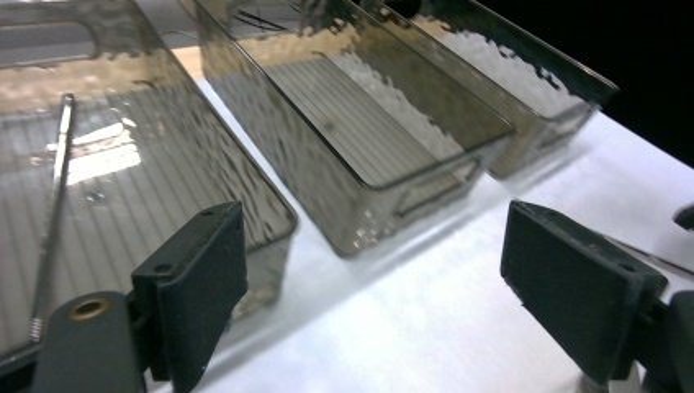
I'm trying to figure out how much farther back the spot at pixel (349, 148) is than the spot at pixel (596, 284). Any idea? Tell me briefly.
About 26.2 centimeters further away.
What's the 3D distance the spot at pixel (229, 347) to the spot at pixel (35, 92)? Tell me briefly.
About 26.8 centimeters, straight-line.
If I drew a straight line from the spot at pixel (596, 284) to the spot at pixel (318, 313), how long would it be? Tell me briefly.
Estimated: 17.7 centimeters.
